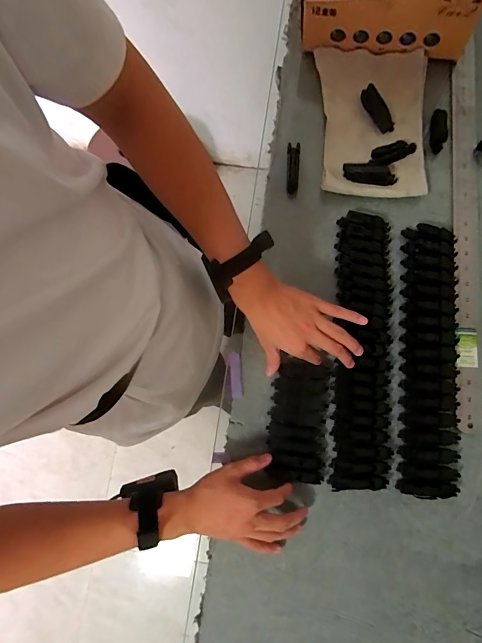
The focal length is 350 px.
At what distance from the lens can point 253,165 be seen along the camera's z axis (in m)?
1.68

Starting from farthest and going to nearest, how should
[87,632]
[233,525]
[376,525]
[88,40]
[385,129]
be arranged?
[87,632]
[385,129]
[376,525]
[233,525]
[88,40]

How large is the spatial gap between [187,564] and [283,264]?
1.34m

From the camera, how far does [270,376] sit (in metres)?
0.53

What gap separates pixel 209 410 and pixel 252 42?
126.0 cm

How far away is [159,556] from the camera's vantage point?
4.462 ft

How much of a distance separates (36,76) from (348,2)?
1.845 feet

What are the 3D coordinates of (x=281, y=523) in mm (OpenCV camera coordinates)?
(54, 261, 424)

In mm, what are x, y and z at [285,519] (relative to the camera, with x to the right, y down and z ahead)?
(59, 257, 427)

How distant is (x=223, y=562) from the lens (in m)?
0.47

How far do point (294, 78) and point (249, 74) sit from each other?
778mm

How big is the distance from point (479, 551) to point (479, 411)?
7.68 inches

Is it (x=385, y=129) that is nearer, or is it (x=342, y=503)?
(x=342, y=503)

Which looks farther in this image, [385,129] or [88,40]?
[385,129]

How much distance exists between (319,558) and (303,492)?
9.2cm

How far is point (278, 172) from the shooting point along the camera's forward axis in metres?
0.64

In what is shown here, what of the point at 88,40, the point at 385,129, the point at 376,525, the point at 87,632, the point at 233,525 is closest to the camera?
the point at 88,40

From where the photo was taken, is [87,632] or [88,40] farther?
[87,632]

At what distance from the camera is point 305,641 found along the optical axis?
428 mm

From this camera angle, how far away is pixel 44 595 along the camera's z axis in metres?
1.30

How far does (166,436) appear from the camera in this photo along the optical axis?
139.4 centimetres

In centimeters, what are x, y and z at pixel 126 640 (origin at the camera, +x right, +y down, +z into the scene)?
(-42.1, 120.2, 124.7)

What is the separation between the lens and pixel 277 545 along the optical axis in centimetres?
45.2
